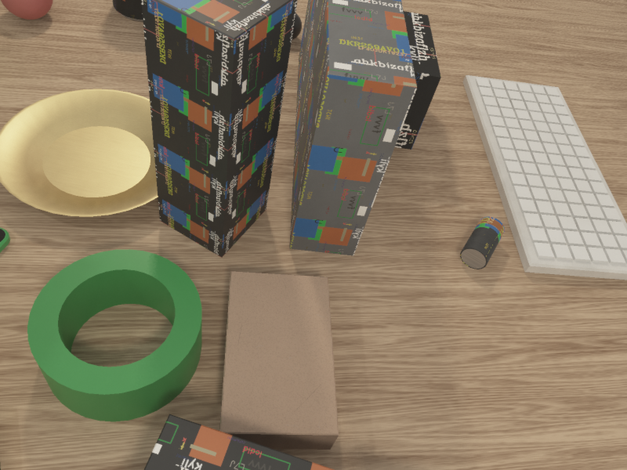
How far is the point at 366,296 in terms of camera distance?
1.553 feet

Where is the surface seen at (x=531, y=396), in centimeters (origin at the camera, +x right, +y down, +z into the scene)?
(17.7, 13.1, 43.9)

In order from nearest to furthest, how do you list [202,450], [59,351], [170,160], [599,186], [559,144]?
[202,450] < [59,351] < [170,160] < [599,186] < [559,144]

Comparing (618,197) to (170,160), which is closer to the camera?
(170,160)

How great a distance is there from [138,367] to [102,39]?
449 mm

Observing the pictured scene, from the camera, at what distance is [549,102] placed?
68.3 cm

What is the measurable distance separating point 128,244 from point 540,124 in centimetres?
49.0

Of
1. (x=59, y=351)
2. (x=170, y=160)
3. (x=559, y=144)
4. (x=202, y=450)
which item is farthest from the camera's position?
(x=559, y=144)

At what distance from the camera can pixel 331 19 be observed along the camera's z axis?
38.8 centimetres

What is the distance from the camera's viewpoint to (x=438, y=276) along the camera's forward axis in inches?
19.72

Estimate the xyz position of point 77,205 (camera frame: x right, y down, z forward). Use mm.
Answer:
(-203, -25, 467)

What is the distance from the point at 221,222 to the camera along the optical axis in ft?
1.433

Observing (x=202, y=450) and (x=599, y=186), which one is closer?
(x=202, y=450)

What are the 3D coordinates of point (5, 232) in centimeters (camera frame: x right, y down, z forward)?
(-25.3, -0.2, 44.4)

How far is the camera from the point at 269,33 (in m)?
0.342

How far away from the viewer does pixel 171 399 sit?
0.387m

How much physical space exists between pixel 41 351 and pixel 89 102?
0.959 ft

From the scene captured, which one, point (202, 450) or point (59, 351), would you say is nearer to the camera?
point (202, 450)

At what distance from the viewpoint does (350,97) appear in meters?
0.361

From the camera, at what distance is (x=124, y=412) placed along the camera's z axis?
36.4 centimetres

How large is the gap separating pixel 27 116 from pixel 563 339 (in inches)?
21.11

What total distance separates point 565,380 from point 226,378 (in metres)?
0.284

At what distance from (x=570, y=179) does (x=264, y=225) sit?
34.4 cm
